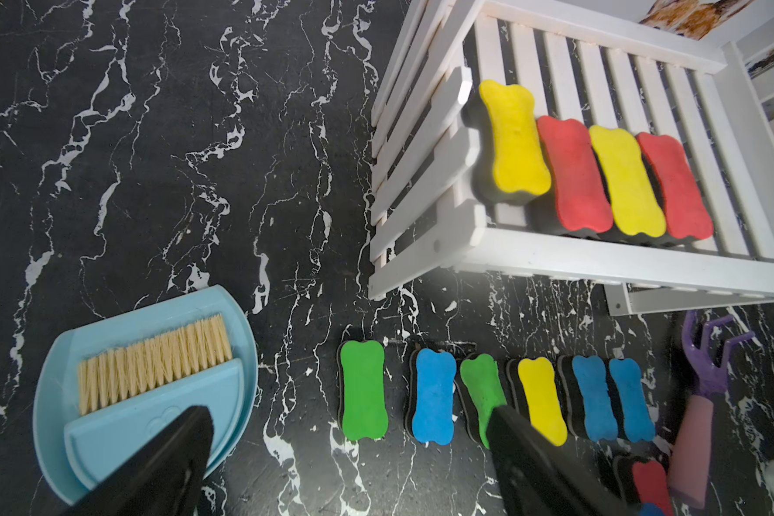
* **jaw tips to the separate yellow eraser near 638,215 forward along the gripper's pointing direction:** 98 millimetres.
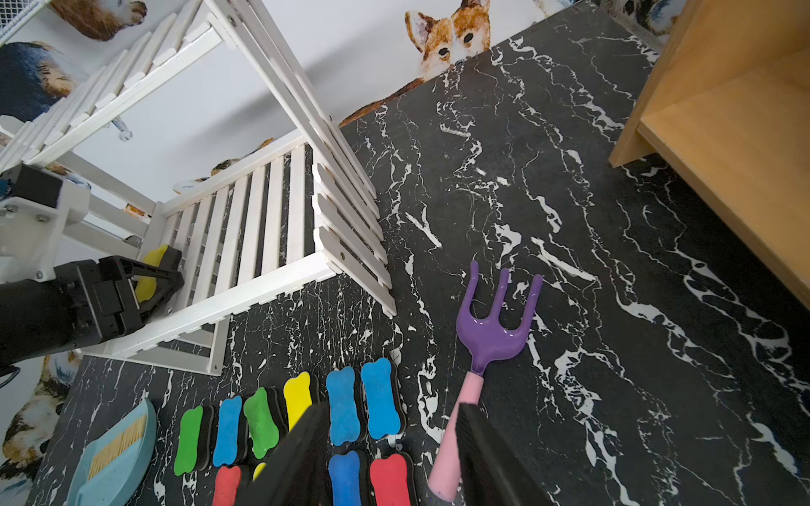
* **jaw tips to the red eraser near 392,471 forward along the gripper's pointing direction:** 92 millimetres.
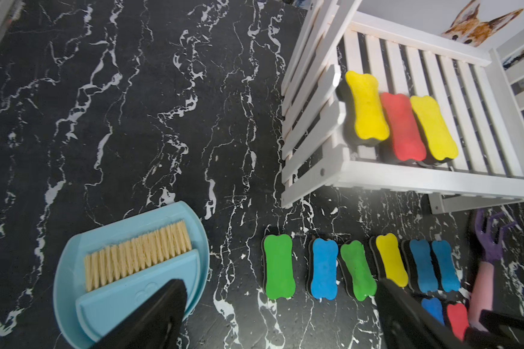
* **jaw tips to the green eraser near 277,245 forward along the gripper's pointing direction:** 135 millimetres.
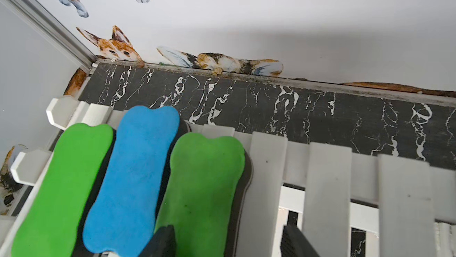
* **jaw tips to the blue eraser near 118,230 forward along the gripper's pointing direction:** 8 millimetres.
